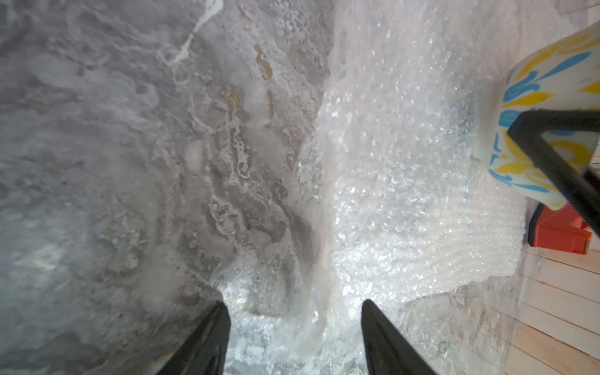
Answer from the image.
point [378, 89] camera range: 11.9 cm.
line length point [378, 89] to the bowl @ [532, 97]: 11.5 cm.
camera-nearest of the bowl @ [532, 97] and point [78, 65]: Point [78, 65].
distant one of point [91, 51], the wrap @ [389, 162]: The wrap @ [389, 162].
point [384, 87] → point [521, 26] length: 22.0 cm.
